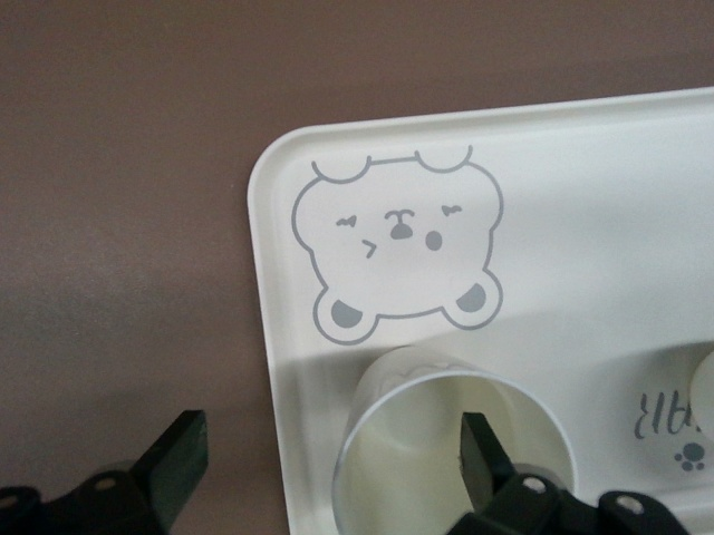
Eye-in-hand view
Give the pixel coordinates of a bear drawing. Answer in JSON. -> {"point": [396, 251]}
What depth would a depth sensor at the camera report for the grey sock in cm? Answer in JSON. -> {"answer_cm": null}
